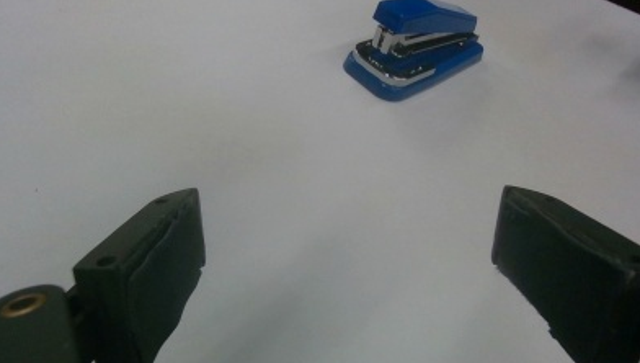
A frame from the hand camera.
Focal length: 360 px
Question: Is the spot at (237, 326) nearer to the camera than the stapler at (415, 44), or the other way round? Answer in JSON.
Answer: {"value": "spot at (237, 326)"}

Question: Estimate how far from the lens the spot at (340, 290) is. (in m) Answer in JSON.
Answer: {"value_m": 0.164}

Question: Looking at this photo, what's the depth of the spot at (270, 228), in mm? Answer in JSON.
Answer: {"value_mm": 179}

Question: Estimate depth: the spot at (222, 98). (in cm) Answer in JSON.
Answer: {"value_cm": 23.3}

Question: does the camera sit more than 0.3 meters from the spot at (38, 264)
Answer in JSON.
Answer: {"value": false}

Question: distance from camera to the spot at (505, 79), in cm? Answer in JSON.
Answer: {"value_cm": 30.9}

